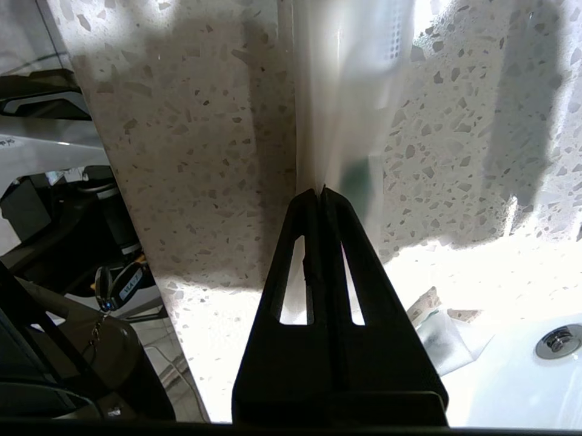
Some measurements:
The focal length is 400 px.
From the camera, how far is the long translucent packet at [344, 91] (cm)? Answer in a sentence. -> Seen from the camera, the long translucent packet at [344, 91] lies at a depth of 11.7cm.
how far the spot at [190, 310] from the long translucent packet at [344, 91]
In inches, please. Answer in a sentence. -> Measured in 3D, the distance from the spot at [190, 310] to the long translucent packet at [344, 91] is 4.0in.
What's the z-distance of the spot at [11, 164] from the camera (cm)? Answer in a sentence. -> Along the camera's viewing axis, the spot at [11, 164] is 74.5cm out.
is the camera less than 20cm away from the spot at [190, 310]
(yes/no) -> yes
